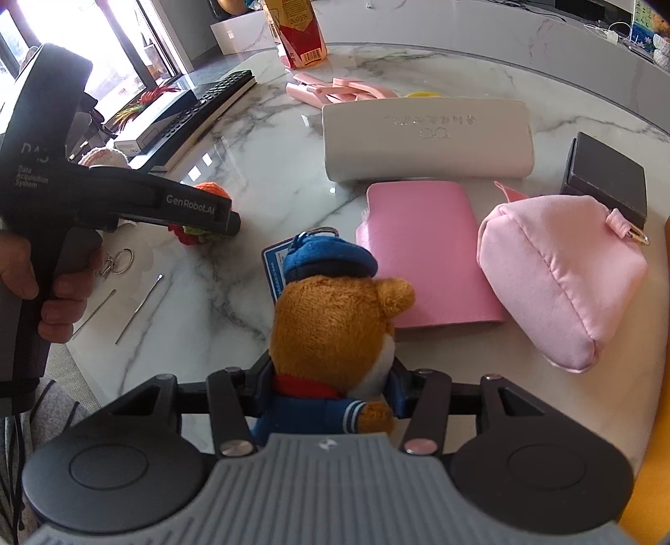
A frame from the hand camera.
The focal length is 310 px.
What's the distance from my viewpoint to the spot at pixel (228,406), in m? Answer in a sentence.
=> The estimated depth of the spot at pixel (228,406) from the camera is 0.07 m.
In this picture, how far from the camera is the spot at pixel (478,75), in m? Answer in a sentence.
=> Seen from the camera, the spot at pixel (478,75) lies at a depth of 0.30 m.
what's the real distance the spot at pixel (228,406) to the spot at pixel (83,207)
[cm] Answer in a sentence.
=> Measured point to point, the spot at pixel (228,406) and the spot at pixel (83,207) are 12 cm apart.
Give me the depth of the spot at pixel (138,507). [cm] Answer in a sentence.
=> Looking through the camera, the spot at pixel (138,507) is about 3 cm away.
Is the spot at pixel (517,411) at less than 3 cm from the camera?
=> No.
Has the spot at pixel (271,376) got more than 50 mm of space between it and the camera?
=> Yes.
